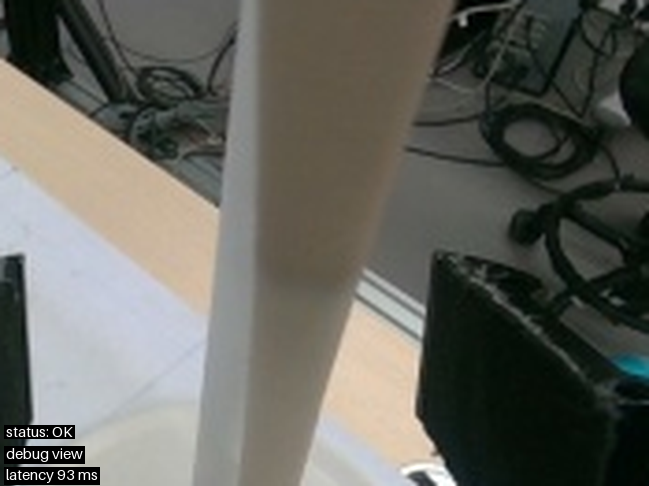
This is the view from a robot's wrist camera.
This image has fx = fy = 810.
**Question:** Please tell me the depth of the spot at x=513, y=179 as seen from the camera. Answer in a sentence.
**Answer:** Relative to the camera, the spot at x=513, y=179 sits at a depth of 1.65 metres.

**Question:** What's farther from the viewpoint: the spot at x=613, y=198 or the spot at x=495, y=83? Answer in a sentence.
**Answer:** Between the spot at x=495, y=83 and the spot at x=613, y=198, the one that lies farther from the camera is the spot at x=495, y=83.

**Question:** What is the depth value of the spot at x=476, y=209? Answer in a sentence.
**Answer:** The camera is separated from the spot at x=476, y=209 by 1.58 metres.

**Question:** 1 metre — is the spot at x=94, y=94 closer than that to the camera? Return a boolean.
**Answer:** false

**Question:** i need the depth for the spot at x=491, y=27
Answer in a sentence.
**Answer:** The spot at x=491, y=27 lies at roughly 1.68 metres from the camera.

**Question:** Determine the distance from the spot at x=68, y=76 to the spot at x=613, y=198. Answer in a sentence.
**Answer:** The real-world distance between the spot at x=68, y=76 and the spot at x=613, y=198 is approximately 1.05 metres.

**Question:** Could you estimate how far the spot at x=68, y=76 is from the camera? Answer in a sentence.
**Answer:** Along the camera's viewing axis, the spot at x=68, y=76 is 1.62 metres out.

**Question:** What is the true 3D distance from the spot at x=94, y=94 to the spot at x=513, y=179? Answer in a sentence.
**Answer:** distance from the spot at x=94, y=94 to the spot at x=513, y=179 is roughly 0.86 metres

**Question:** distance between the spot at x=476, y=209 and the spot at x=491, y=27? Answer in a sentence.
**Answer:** The distance from the spot at x=476, y=209 to the spot at x=491, y=27 is 0.37 metres.

